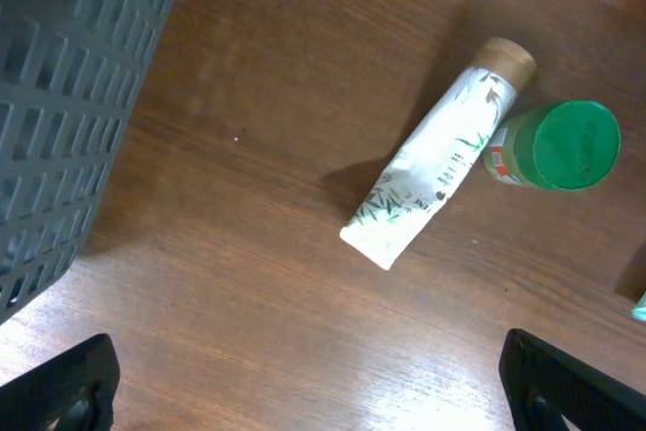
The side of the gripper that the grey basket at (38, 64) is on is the left.
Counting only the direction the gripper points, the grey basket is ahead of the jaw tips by 11.9 centimetres.
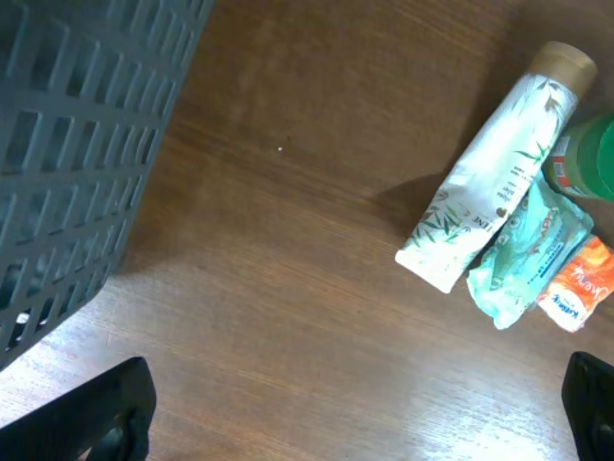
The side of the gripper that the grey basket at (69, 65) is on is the left.
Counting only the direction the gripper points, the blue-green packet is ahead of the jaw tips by 22.6 centimetres.
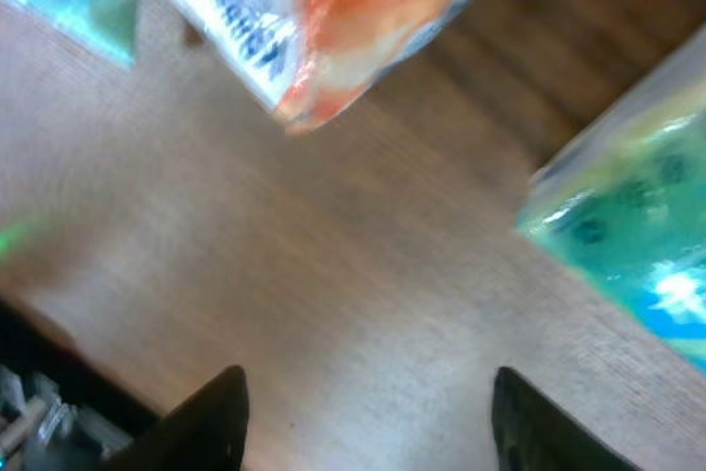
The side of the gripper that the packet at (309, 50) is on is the left.
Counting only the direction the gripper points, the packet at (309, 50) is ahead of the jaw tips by 1.2 centimetres.
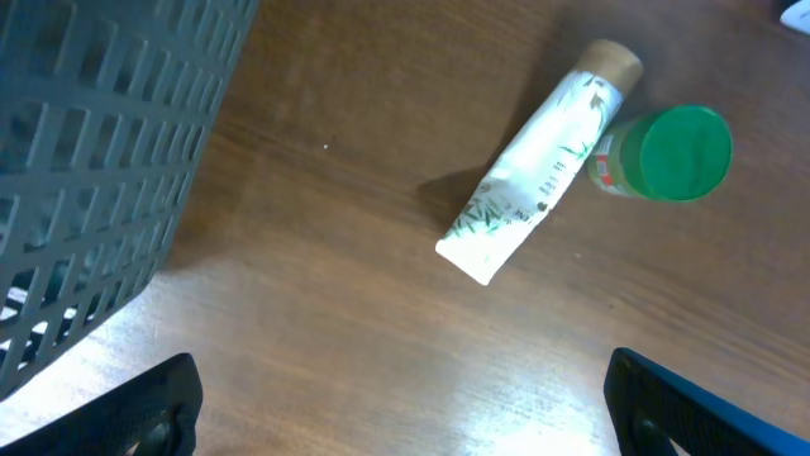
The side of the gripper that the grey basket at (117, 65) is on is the left.
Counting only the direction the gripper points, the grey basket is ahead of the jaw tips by 11.9 centimetres.
